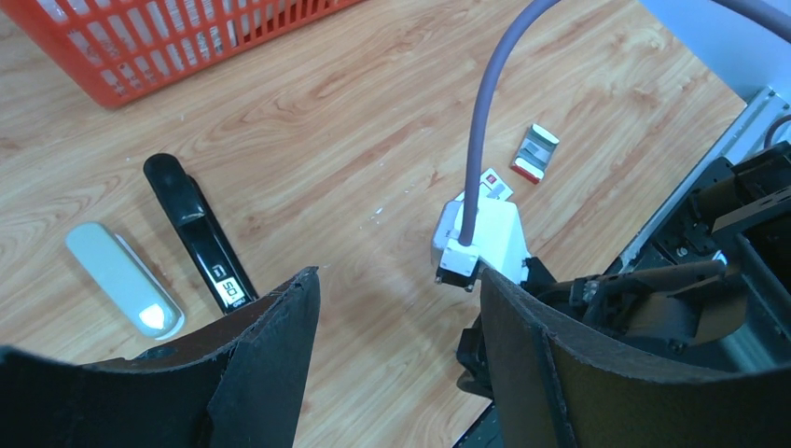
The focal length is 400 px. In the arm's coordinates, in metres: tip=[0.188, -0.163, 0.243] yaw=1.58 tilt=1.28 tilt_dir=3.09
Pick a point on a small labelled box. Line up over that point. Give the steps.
Small labelled box: at (539, 144)
Where the gripper would land: (346, 341)
Offset right in the image ≈ 0.218 m
Offset up in the image ≈ 0.239 m
Image right, in the arm's axes = (cos(yaw), sin(yaw)) = (cos(1.58), sin(1.58)) = (-0.009, 1.000)
Image up, in the arm's axes = (-sin(yaw), cos(yaw)) = (-1.000, -0.009)
Move = offset right · image right + offset up · image up = 0.218 · (-0.009, 1.000) + 0.239 · (-1.000, -0.009) = (-0.241, 0.216) m
Goal = tip + move = (0.188, -0.163) + (-0.241, 0.216) = (-0.053, 0.053) m
Distance to move = √((-0.241)² + 0.216²) = 0.324 m
Lined up already (within 0.02 m)? 0.324 ≥ 0.02, so no
